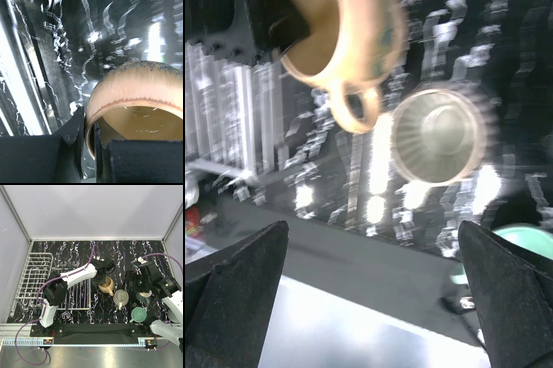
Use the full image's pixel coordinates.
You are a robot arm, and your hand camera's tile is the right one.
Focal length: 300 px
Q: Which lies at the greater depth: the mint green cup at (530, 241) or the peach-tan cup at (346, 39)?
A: mint green cup
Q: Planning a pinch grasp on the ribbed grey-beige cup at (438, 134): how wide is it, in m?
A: 0.085
